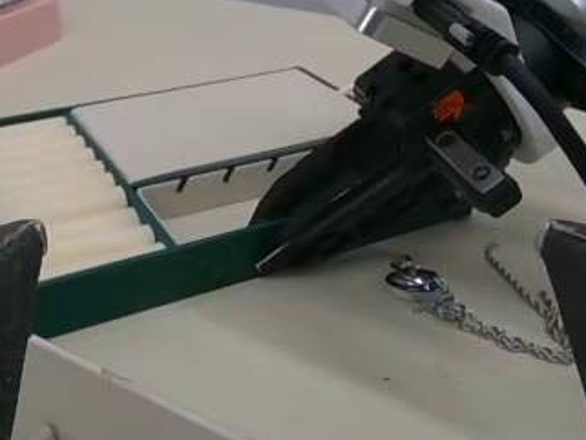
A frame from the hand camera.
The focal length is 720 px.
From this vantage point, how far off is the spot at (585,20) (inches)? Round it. Around 10 inches.
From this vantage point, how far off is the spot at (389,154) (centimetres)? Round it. Close to 26 centimetres.
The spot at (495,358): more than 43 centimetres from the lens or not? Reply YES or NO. NO
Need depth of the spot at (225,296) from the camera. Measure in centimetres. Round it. It's 28 centimetres away.
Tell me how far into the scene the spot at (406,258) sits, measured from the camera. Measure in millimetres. Approximately 305 millimetres.
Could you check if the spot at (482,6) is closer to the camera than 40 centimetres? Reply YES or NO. YES
